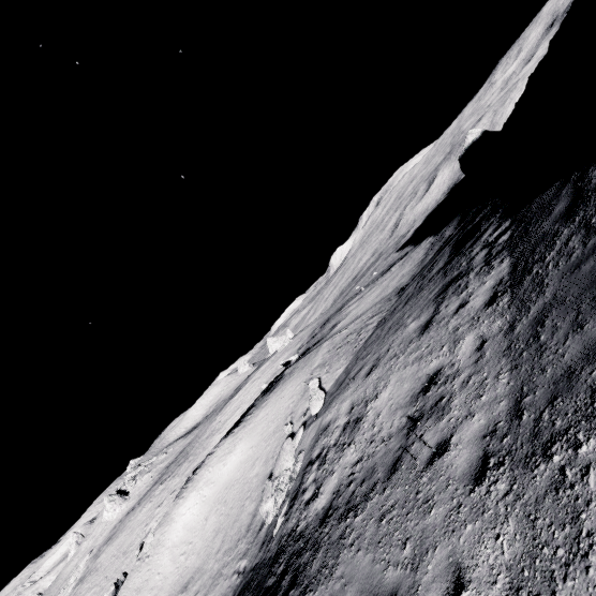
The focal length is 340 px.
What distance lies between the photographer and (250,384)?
1457 inches

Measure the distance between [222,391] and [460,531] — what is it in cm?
6708

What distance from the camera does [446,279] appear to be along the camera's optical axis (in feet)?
35.1

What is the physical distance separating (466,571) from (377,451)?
3627mm

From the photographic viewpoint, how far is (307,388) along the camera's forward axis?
1551cm

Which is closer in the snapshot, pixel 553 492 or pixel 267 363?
pixel 553 492

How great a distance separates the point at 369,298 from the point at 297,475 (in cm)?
1496

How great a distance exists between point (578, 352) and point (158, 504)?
38.1 m

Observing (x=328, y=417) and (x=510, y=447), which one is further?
(x=328, y=417)

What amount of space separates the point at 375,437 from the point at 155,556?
50.0 ft

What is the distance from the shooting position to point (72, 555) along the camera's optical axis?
171 feet

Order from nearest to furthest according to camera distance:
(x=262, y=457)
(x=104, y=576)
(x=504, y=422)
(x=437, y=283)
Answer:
(x=504, y=422), (x=437, y=283), (x=262, y=457), (x=104, y=576)

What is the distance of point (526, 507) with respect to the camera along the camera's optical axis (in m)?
3.45

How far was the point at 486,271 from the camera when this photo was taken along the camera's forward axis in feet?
28.5

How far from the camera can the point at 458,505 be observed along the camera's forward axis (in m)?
4.28

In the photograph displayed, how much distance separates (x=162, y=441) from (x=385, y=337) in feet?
217

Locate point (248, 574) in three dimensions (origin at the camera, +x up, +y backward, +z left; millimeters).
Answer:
(-7946, -9753, 1422)

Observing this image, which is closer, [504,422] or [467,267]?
[504,422]

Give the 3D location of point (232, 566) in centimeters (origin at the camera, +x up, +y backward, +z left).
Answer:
(-893, -1127, 217)

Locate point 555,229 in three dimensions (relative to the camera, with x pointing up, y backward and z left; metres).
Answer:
(1.30, -6.57, -4.97)

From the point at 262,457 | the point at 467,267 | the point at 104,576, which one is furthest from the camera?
the point at 104,576

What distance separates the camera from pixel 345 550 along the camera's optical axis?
224 inches

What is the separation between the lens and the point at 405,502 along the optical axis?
5215 millimetres
